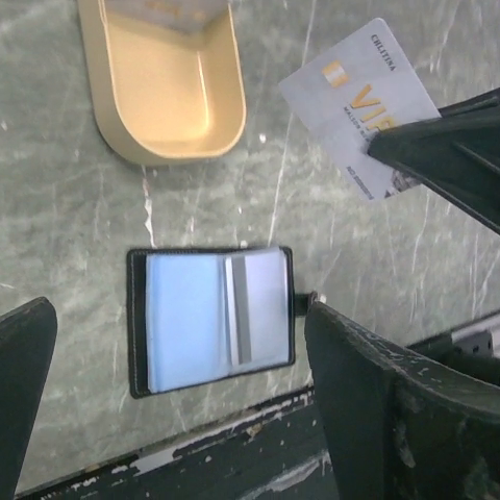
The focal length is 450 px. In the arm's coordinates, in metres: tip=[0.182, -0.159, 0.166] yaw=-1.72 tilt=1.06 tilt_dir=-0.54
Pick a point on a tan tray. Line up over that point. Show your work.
Tan tray: pixel (163, 72)
Spot straight below the gripper: (42, 290)
Gap right in the picture ~ 0.079 m
Gap up in the picture ~ 0.161 m
Picture right, in the arm's axes = (cos(yaw), sin(yaw)) = (cos(-1.72), sin(-1.72)) = (-0.149, -0.989)
Picture up, in the arm's axes = (-sin(yaw), cos(yaw)) = (0.989, -0.149)
Move = gap right * picture right + gap up * picture up = 0.079 * (-0.149, -0.989) + 0.161 * (0.989, -0.149) = (0.147, -0.102) m
Target = tip + move = (0.182, -0.159) + (0.147, -0.102) = (0.329, -0.261) m
Length of the move = sqrt(0.147**2 + (-0.102)**2) = 0.179 m
Lined up already (within 0.02 m)? 0.179 >= 0.02, so no
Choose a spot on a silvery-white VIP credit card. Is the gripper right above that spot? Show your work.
Silvery-white VIP credit card: pixel (355, 94)
Spot straight below the gripper: (42, 290)
Gap right in the picture ~ 0.094 m
Gap up in the picture ~ 0.095 m
Picture right, in the arm's axes = (cos(yaw), sin(yaw)) = (cos(-1.72), sin(-1.72)) = (-0.149, -0.989)
Picture up, in the arm's axes = (-sin(yaw), cos(yaw)) = (0.989, -0.149)
Move = gap right * picture right + gap up * picture up = 0.094 * (-0.149, -0.989) + 0.095 * (0.989, -0.149) = (0.080, -0.107) m
Target = tip + move = (0.182, -0.159) + (0.080, -0.107) = (0.262, -0.266) m
Length of the move = sqrt(0.080**2 + (-0.107)**2) = 0.134 m
Lined up (within 0.02 m)? 0.134 >= 0.02, so no
